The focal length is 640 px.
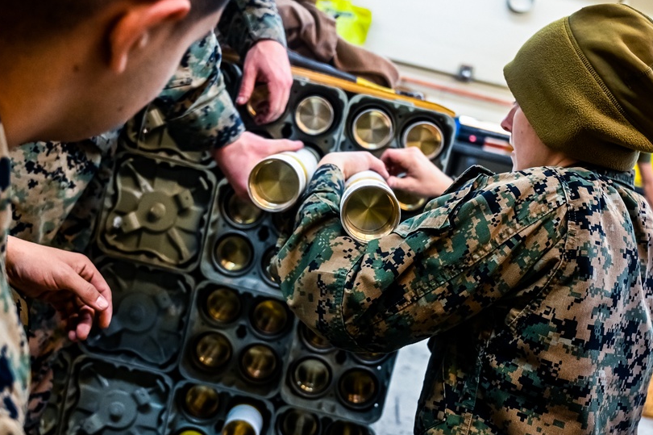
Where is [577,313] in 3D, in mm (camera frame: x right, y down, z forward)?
(454, 174, 1163)

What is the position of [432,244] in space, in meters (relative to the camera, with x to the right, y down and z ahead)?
(0.20, 0.05, 1.20)

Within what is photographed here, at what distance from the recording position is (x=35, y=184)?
156cm

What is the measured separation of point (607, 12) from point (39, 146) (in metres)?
1.31

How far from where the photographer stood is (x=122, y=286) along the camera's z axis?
2014 mm

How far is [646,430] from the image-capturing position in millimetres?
3495

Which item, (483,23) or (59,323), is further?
(483,23)

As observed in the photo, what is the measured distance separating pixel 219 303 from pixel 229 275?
0.45 feet

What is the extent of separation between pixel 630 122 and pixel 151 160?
1.35 meters

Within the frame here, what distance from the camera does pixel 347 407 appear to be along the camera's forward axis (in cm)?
195

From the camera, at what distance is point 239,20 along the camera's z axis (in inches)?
76.7

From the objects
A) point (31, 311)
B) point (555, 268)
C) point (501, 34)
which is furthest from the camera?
point (501, 34)

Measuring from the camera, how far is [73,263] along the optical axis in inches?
51.8

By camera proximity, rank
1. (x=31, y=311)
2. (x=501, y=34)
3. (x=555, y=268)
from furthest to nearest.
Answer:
(x=501, y=34)
(x=31, y=311)
(x=555, y=268)

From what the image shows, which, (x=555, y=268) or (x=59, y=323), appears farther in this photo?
(x=59, y=323)

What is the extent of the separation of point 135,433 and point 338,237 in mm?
1114

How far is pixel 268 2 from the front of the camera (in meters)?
1.94

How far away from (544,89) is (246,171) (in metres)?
0.86

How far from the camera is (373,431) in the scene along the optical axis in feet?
6.39

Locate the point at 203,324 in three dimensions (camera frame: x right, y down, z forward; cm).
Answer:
(-39, 34, 201)

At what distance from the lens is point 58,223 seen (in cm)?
171

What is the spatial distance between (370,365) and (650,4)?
13.9 ft

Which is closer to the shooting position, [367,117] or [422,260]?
[422,260]
